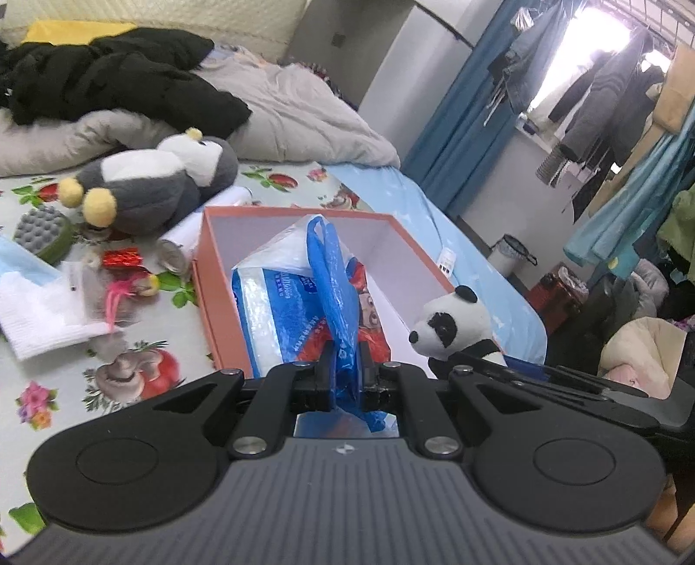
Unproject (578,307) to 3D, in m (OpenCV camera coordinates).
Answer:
(1.251, 0.175, 1.431)

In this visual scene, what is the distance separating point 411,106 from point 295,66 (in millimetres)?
1234

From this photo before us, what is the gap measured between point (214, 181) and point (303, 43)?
1835mm

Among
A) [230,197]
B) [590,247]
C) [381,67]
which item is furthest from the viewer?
[381,67]

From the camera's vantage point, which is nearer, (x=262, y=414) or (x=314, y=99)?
(x=262, y=414)

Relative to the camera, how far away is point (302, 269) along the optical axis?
16.7cm

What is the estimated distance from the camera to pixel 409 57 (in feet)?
5.713

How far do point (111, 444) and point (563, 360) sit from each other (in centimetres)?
181.2

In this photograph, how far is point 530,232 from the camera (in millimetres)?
2085

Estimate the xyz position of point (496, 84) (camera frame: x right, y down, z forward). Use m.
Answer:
(0.909, -1.154, 1.583)

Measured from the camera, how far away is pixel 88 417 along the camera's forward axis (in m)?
0.232

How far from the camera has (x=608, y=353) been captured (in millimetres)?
1092

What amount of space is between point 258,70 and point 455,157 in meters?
1.669

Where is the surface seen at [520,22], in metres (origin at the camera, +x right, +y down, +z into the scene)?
(1.066, -1.546, 1.328)

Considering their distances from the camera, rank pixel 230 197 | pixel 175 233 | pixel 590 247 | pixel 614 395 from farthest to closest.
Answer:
1. pixel 590 247
2. pixel 230 197
3. pixel 175 233
4. pixel 614 395

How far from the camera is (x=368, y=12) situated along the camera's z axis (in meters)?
1.663

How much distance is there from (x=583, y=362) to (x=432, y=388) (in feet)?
5.485

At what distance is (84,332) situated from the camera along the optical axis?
10.56 inches

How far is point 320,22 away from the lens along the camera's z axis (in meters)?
1.668

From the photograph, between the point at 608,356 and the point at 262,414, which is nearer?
the point at 262,414

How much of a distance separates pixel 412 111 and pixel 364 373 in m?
2.425

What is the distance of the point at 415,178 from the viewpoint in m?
2.541

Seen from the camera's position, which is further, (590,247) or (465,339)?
(590,247)
